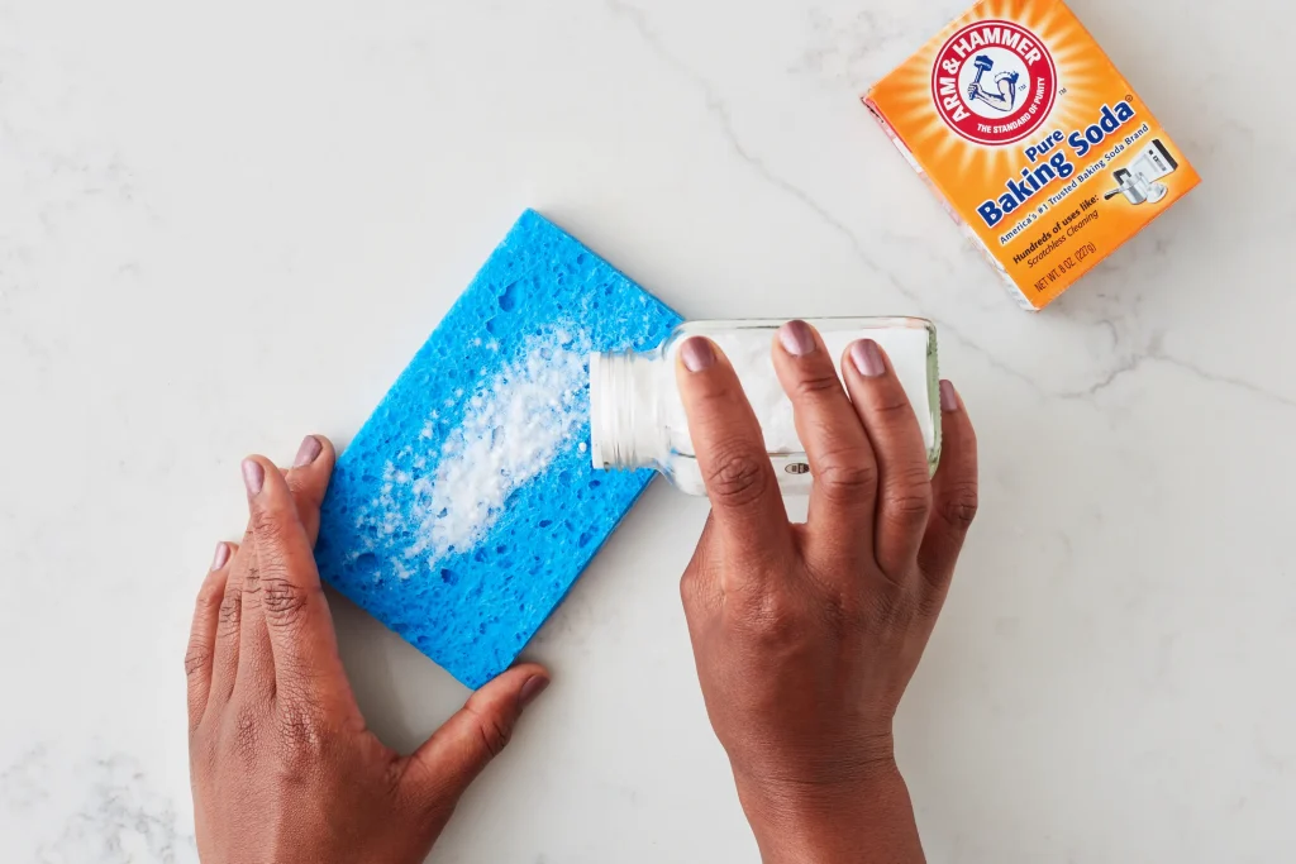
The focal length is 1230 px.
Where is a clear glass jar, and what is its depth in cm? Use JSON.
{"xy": [748, 345], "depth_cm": 38.3}
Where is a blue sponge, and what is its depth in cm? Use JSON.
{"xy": [490, 456], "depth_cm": 45.1}
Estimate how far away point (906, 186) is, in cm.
45.8
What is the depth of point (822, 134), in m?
0.457
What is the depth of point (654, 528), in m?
0.459
